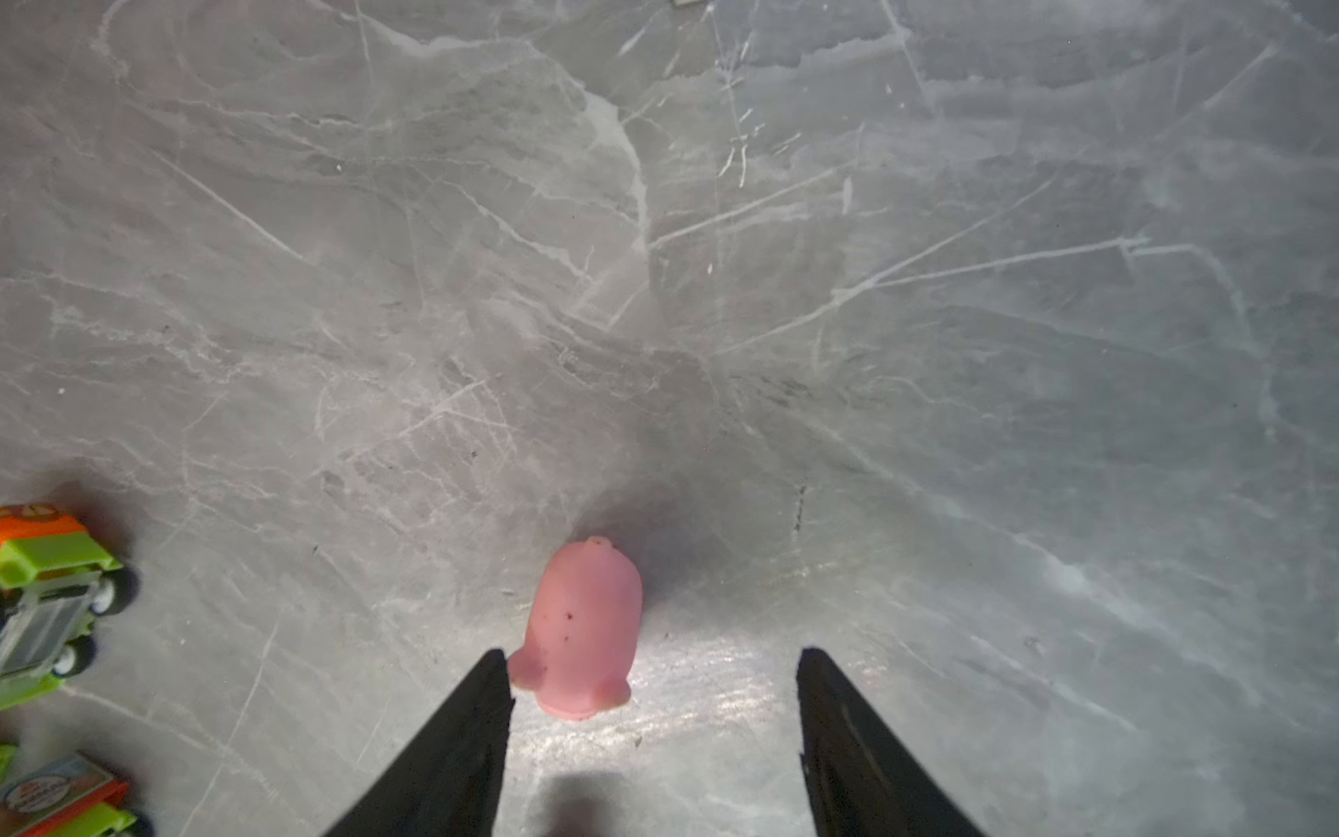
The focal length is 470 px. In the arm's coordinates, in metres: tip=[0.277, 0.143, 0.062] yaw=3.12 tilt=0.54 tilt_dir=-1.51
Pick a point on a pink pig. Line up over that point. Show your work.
Pink pig: at (569, 664)
Spot straight below the gripper: (666, 595)
Offset right in the image: about -0.024 m
Offset up in the image: about -0.009 m
Image right, in the arm's axes = (cos(yaw), sin(yaw)) = (cos(3.12), sin(3.12)) = (-1.000, 0.022)
Image up, in the arm's axes = (-sin(yaw), cos(yaw)) = (-0.022, -1.000)
Move = offset right * image right + offset up * image up = -0.024 * (-1.000, 0.022) + (-0.009) * (-0.022, -1.000) = (0.024, 0.008) m
Goal = tip + move = (0.277, 0.143) + (0.024, 0.008) = (0.301, 0.151) m
Distance to move = sqrt(0.024^2 + 0.008^2) = 0.025 m
Lined up before moving (within 0.02 m)? 0.025 >= 0.02, so no
